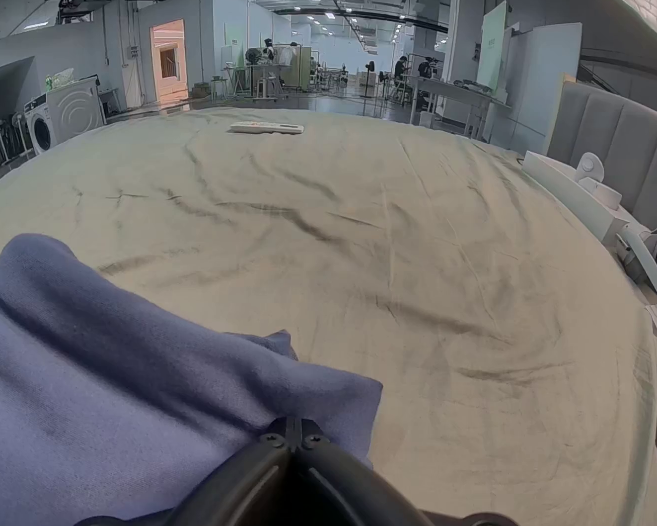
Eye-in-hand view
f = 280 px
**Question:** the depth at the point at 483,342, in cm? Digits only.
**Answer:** 17.0

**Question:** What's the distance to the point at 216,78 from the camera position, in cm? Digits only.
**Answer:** 525.1

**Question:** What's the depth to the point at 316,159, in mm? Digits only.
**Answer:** 412

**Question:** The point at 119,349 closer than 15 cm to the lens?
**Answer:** Yep.

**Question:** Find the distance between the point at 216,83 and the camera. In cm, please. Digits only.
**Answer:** 531.2

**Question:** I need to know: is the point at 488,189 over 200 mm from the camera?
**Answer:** Yep.

